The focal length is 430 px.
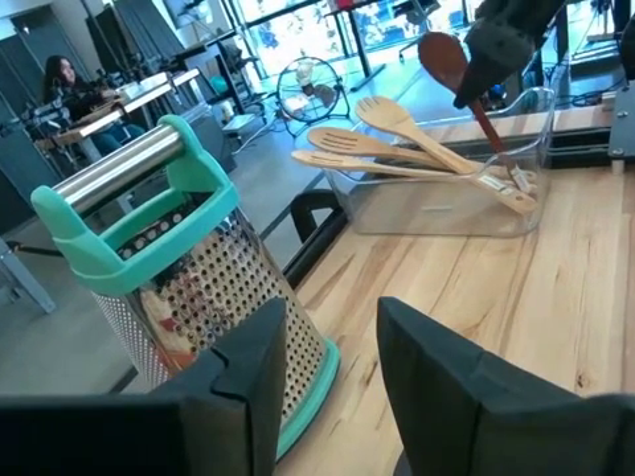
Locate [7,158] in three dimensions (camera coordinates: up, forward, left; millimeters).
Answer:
(712, 3643, 2756)

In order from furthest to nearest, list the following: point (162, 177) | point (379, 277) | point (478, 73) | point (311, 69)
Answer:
point (311, 69) → point (379, 277) → point (478, 73) → point (162, 177)

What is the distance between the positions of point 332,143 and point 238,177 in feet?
10.056

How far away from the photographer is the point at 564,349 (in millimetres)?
341

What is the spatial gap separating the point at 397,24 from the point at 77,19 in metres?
2.928

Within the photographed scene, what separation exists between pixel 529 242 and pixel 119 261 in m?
0.399

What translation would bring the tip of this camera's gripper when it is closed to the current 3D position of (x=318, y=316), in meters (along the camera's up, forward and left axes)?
(-0.066, 0.358, 0.004)

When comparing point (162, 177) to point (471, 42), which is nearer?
point (162, 177)

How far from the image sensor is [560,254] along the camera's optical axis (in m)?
0.428

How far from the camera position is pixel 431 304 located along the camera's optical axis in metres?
0.428

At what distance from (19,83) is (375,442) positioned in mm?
4449

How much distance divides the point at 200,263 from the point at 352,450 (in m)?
0.185

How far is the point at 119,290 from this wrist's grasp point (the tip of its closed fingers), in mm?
178

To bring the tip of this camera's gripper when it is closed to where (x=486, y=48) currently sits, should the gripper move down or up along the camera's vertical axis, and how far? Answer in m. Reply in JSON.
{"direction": "up", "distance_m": 0.179}

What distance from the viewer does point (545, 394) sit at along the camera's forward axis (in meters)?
0.061

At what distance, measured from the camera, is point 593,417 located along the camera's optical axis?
0.135 feet

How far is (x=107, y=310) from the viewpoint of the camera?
0.896ft

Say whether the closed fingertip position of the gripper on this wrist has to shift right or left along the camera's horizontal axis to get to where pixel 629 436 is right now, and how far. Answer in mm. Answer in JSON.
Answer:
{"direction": "right", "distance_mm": 22}

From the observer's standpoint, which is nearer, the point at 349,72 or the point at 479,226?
the point at 479,226

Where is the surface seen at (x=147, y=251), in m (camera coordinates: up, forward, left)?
(-0.008, 0.248, 0.101)

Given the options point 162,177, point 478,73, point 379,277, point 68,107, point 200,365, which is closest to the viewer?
point 200,365

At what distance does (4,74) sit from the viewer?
3.520m

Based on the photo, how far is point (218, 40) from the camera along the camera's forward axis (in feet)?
13.147

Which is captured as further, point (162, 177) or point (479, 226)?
point (479, 226)

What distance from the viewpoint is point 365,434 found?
0.333m

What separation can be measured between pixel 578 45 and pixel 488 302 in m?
3.067

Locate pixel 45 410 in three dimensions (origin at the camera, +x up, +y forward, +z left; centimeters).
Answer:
(-1.4, 3.4, 2.2)
